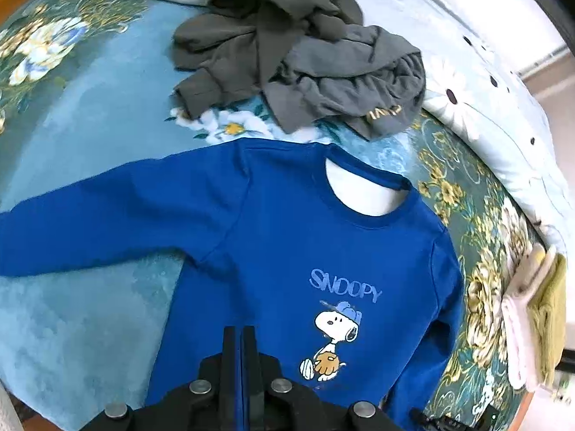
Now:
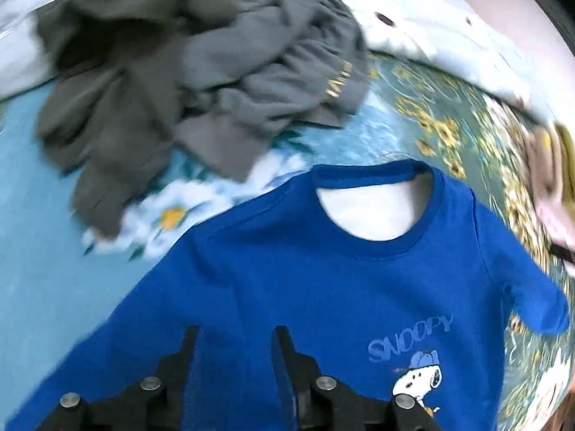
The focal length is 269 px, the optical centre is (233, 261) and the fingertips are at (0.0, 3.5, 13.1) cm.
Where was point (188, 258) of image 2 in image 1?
[231, 153]
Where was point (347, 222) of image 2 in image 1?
[337, 188]
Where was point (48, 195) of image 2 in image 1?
[158, 75]
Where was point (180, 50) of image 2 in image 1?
[294, 40]
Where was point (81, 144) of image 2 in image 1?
[203, 58]
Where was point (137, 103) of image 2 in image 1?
[253, 56]
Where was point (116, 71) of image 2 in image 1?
[250, 29]
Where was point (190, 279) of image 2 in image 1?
[228, 166]
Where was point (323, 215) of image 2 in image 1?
[324, 174]
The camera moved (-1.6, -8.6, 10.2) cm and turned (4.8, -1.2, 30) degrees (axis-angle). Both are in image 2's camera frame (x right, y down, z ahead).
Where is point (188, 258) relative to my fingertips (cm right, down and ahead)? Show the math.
Same point in image 1: (231, 153)
Lens distortion: too large to triangulate
Depth: about 21.4 cm
Right of the camera = (x - centre x) * depth / focal length = (188 - 233) * 21.4 / 269 = -3.6 cm
Down from the camera = (y - centre y) * depth / focal length = (258 - 261) * 21.4 / 269 = -0.2 cm
Offset = (right, down, depth) - fingertips = (-3.6, -0.2, 21.4) - (0.0, 3.5, 13.1) = (-3.6, -3.7, 8.3) cm
Is that point where the fingertips would close? no
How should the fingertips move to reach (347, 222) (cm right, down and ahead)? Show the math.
Same point in image 1: (337, 188)
Lens distortion: too large to triangulate
Depth: about 22.8 cm
Right of the camera: about 10.4 cm
Down from the camera: about -3.5 cm
Offset = (right, down, depth) - fingertips = (10.4, -3.5, 22.8) - (0.0, 3.5, 13.1) = (10.4, -7.0, 9.7) cm
Is that point where the fingertips would close? no
